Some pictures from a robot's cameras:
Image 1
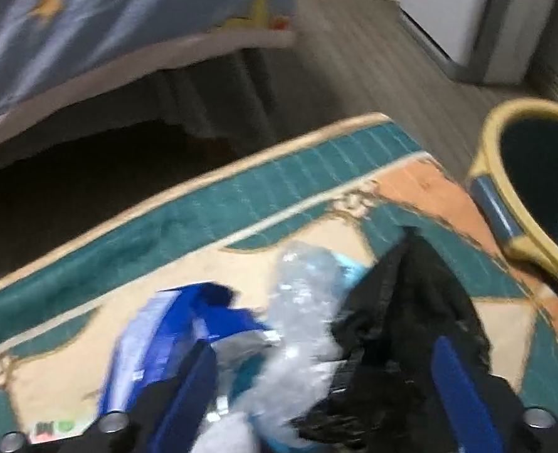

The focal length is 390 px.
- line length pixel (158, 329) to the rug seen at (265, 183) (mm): 167
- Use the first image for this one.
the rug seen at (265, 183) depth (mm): 315
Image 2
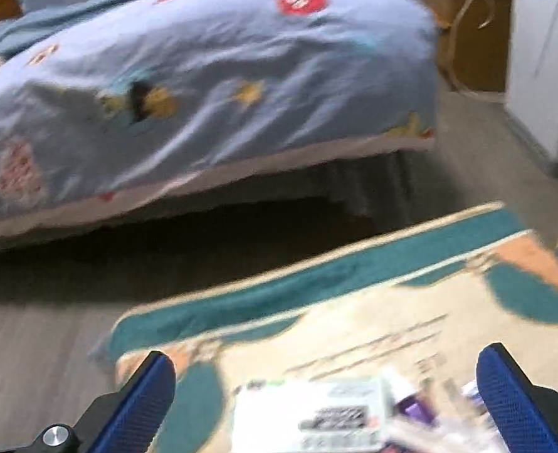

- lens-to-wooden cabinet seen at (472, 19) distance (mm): 1139
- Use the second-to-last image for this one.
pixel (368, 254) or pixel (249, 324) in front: pixel (249, 324)
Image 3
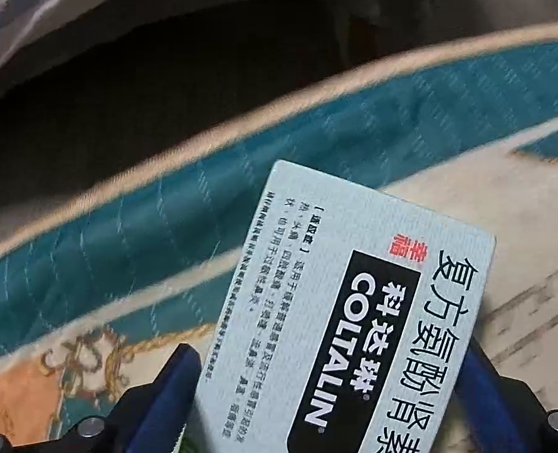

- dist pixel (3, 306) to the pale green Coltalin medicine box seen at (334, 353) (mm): 171
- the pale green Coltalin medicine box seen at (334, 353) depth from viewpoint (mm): 97
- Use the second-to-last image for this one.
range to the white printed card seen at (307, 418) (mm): 285
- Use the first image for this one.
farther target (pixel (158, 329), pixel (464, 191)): pixel (464, 191)
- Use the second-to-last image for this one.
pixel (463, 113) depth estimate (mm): 1201
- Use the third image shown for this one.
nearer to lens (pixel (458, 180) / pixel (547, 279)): pixel (547, 279)
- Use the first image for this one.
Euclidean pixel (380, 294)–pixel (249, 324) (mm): 77
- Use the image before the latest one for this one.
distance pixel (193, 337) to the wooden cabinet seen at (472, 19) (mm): 1398
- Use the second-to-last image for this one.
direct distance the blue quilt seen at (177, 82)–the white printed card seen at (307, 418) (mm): 506
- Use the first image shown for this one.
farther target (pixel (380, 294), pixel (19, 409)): pixel (19, 409)
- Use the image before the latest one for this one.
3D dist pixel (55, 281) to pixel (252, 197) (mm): 576
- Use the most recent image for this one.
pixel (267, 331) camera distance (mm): 102
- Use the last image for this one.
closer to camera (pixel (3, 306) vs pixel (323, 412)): pixel (323, 412)
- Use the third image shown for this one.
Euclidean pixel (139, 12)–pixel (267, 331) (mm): 396
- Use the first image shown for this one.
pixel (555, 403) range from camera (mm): 193
